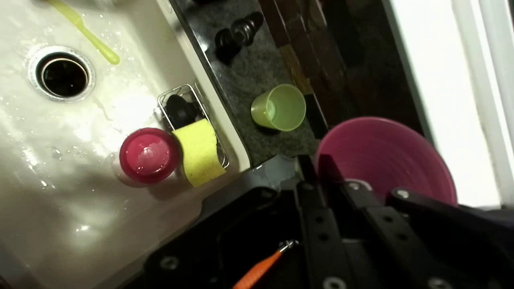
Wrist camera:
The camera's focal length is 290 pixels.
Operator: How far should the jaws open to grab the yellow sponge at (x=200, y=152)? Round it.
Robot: 7cm.
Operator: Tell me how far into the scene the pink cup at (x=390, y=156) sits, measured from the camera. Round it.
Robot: 18cm.
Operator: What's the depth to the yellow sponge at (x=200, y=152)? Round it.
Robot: 56cm.
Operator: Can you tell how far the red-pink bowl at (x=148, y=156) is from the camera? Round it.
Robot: 66cm.
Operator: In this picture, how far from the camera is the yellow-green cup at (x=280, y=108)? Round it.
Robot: 52cm.
